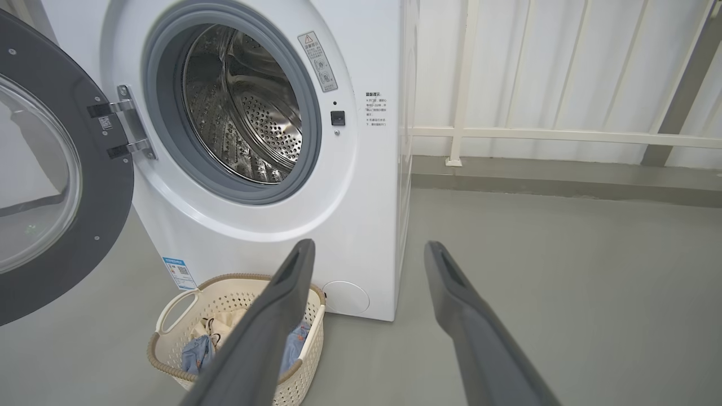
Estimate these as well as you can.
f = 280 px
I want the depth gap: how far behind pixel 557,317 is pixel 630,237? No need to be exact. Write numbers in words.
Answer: nine inches
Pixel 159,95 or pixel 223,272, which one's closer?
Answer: pixel 159,95
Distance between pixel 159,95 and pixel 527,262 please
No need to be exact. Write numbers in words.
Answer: thirty-seven inches
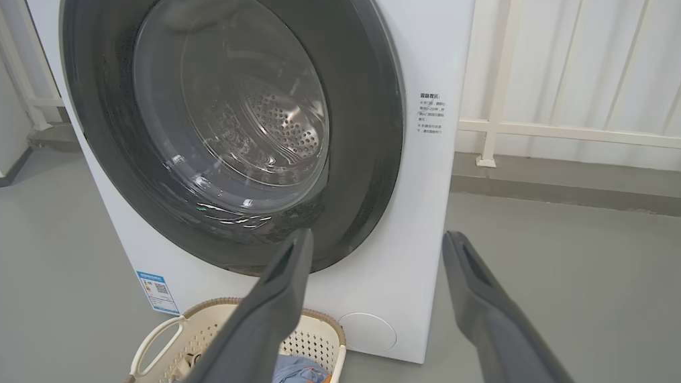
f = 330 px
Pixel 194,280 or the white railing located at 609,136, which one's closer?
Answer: pixel 194,280
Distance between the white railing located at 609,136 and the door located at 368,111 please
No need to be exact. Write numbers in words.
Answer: forty-two inches
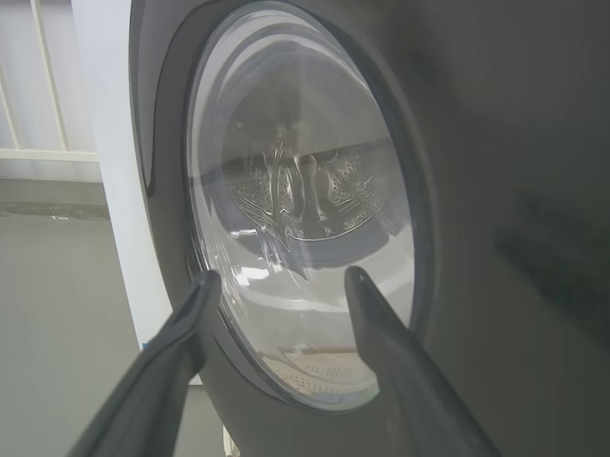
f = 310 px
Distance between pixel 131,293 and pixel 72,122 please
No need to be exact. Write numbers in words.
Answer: thirty-six inches
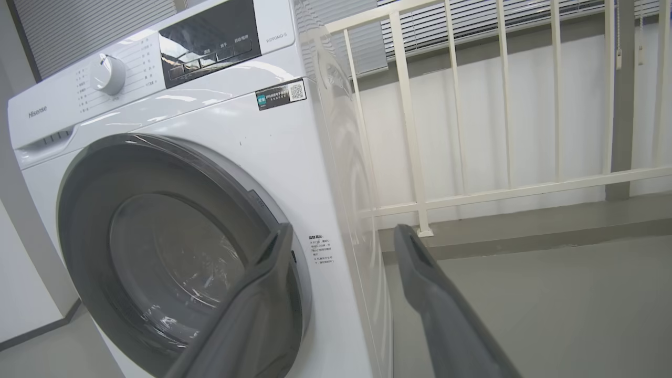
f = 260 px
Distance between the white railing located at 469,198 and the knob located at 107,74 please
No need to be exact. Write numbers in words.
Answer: forty-five inches
